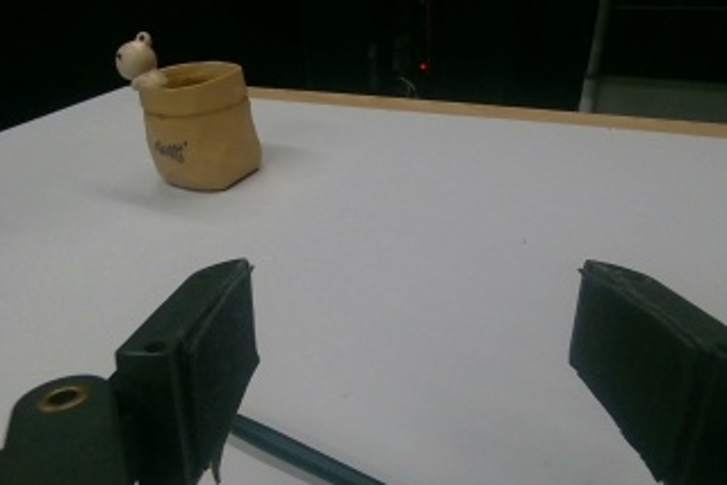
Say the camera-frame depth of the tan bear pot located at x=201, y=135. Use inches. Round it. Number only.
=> 13
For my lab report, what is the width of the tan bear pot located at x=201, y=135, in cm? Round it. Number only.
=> 7
